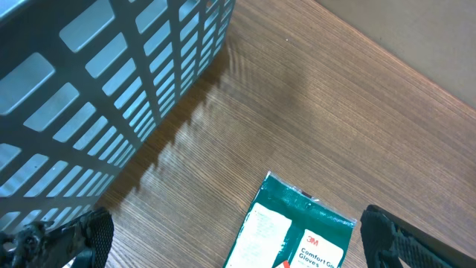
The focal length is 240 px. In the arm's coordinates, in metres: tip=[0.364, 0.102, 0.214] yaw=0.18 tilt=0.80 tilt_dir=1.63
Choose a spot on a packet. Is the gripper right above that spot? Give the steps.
Packet: at (294, 234)
Where the gripper would land: (214, 218)
Offset right in the picture ≈ 0.101 m
Offset up in the picture ≈ -0.018 m
Picture right, in the arm's axes = (cos(yaw), sin(yaw)) = (cos(0.18), sin(0.18)) = (0.984, 0.179)
Picture up, in the arm's axes = (-sin(yaw), cos(yaw)) = (-0.179, 0.984)
Move = offset right × picture right + offset up × picture up = 0.101 × (0.984, 0.179) + (-0.018) × (-0.179, 0.984) = (0.103, 0.000) m
New position = tip + move = (0.364, 0.102) + (0.103, 0.000) = (0.467, 0.102) m
Distance to move = √(0.103² + 0.000²) = 0.103 m
Lined up (within 0.02 m)? 0.103 ≥ 0.02, so no
